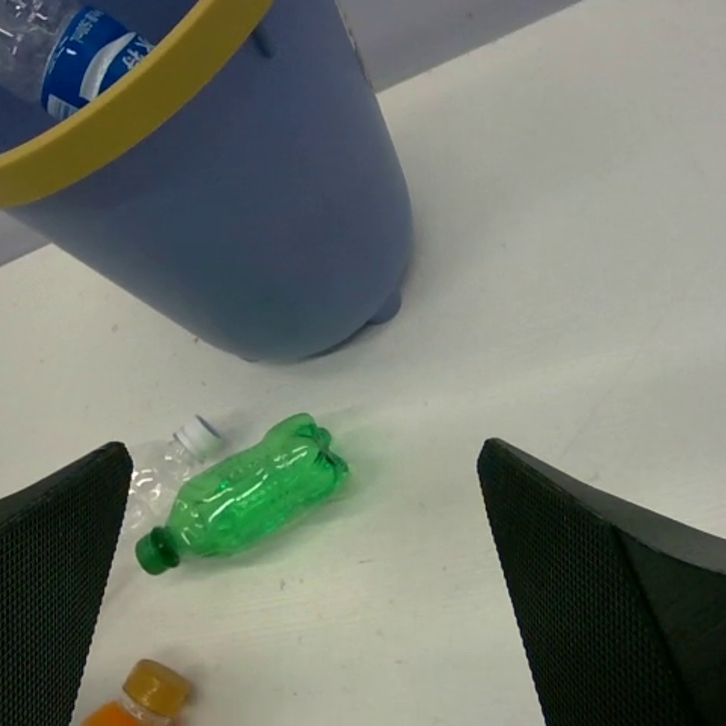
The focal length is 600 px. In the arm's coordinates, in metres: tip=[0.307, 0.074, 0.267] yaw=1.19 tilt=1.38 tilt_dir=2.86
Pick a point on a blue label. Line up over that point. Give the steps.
Blue label: pixel (94, 53)
Spot straight below the gripper: (500, 581)
Gap right in the image ≈ -0.130 m
Gap up in the image ≈ 0.245 m
Image right, in the arm's axes = (cos(yaw), sin(yaw)) = (cos(1.19), sin(1.19)) = (0.372, 0.928)
Image up, in the arm's axes = (-sin(yaw), cos(yaw)) = (-0.928, 0.372)
Move = gap right * image right + gap up * image up = -0.130 * (0.372, 0.928) + 0.245 * (-0.928, 0.372) = (-0.276, -0.030) m
New position = tip + move = (0.307, 0.074) + (-0.276, -0.030) = (0.031, 0.044) m
Length of the move = sqrt((-0.276)^2 + (-0.030)^2) = 0.278 m
Already lined up (within 0.02 m)? 0.278 >= 0.02, so no
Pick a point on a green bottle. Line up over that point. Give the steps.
Green bottle: pixel (259, 490)
Spot straight below the gripper: (500, 581)
Gap right in the image ≈ -0.138 m
Gap up in the image ≈ 0.060 m
Image right, in the arm's axes = (cos(yaw), sin(yaw)) = (cos(1.19), sin(1.19)) = (0.372, 0.928)
Image up, in the arm's axes = (-sin(yaw), cos(yaw)) = (-0.928, 0.372)
Move = gap right * image right + gap up * image up = -0.138 * (0.372, 0.928) + 0.060 * (-0.928, 0.372) = (-0.107, -0.106) m
New position = tip + move = (0.307, 0.074) + (-0.107, -0.106) = (0.200, -0.032) m
Length of the move = sqrt((-0.107)^2 + (-0.106)^2) = 0.151 m
Already lined up (within 0.02 m)? 0.151 >= 0.02, so no
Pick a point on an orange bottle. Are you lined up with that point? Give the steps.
Orange bottle: pixel (155, 694)
Spot straight below the gripper: (500, 581)
Gap right in the image ≈ -0.215 m
Gap up in the image ≈ -0.061 m
Image right, in the arm's axes = (cos(yaw), sin(yaw)) = (cos(1.19), sin(1.19)) = (0.372, 0.928)
Image up, in the arm's axes = (-sin(yaw), cos(yaw)) = (-0.928, 0.372)
Move = gap right * image right + gap up * image up = -0.215 * (0.372, 0.928) + (-0.061) * (-0.928, 0.372) = (-0.023, -0.222) m
New position = tip + move = (0.307, 0.074) + (-0.023, -0.222) = (0.284, -0.148) m
Length of the move = sqrt((-0.023)^2 + (-0.222)^2) = 0.223 m
Lined up (within 0.02 m)? 0.223 >= 0.02, so no
